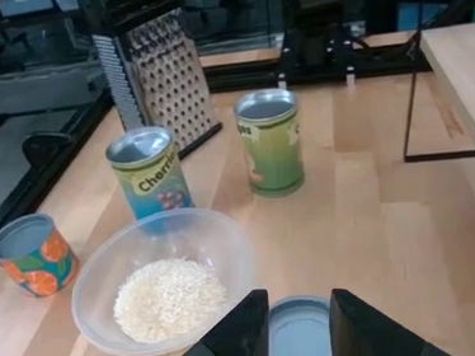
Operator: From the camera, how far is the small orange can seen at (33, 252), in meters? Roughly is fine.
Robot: 0.39
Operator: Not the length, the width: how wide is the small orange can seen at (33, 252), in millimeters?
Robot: 60
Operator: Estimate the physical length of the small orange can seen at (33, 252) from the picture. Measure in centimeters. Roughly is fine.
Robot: 9
